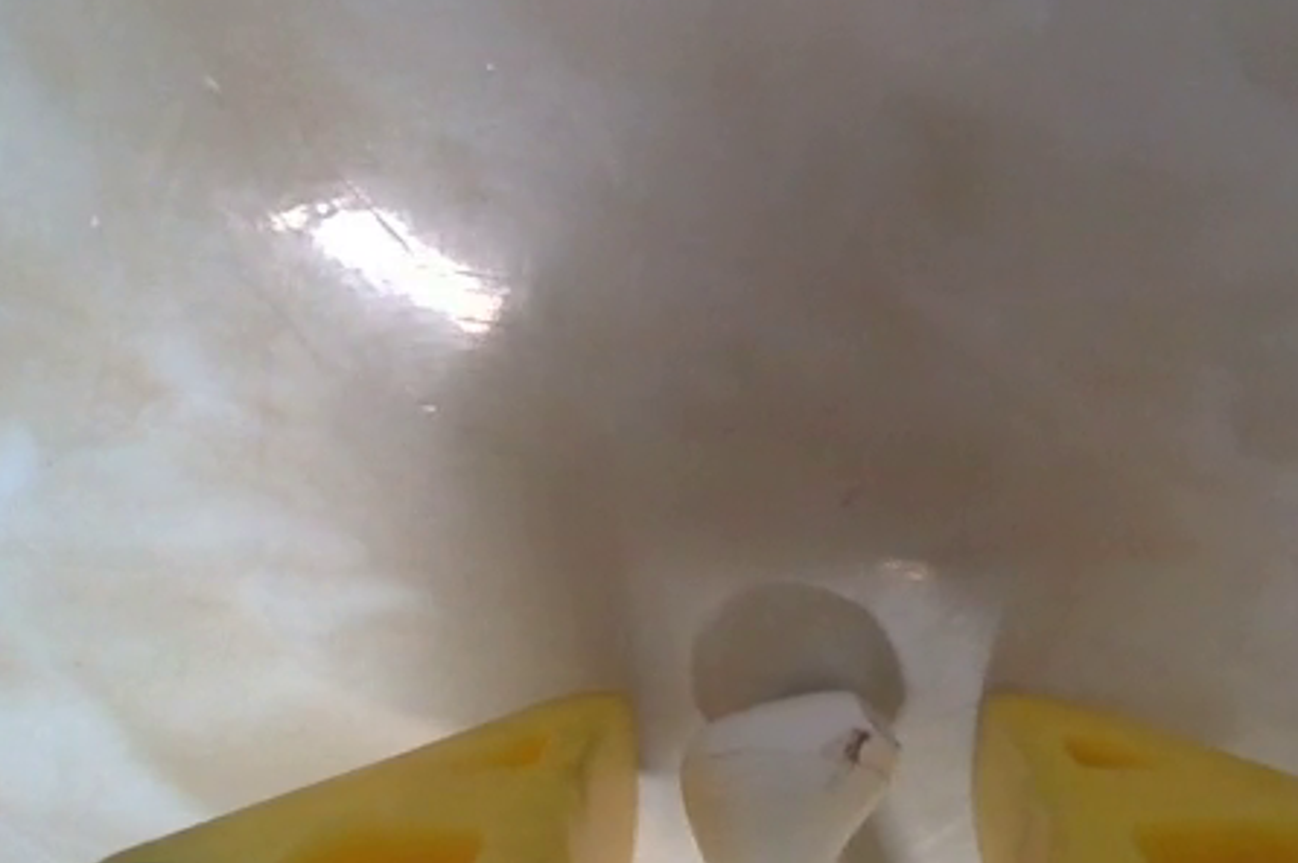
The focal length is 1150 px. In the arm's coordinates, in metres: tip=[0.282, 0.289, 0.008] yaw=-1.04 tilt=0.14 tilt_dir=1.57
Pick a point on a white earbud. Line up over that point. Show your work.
White earbud: pixel (786, 776)
Going straight down, the gripper lands at: (810, 748)
Error right in the image ≈ -0.001 m
Error up in the image ≈ 0.005 m, after correcting for the viewing angle (in raw pixels, the point is below the landing spot)
Image right, in the arm's axes = (cos(yaw), sin(yaw)) = (cos(-1.04), sin(-1.04)) = (0.506, -0.862)
Image up, in the arm's axes = (-sin(yaw), cos(yaw)) = (0.862, 0.506)
Move = error right × image right + error up × image up = -0.001 × (0.506, -0.862) + 0.005 × (0.862, 0.506) = (0.004, 0.003) m
Target = tip + move = (0.282, 0.289) + (0.004, 0.003) = (0.286, 0.292) m
Distance to move = √(0.004² + 0.003²) = 0.005 m
Lined up to begin with (within 0.02 m)? 0.005 < 0.02, so yes
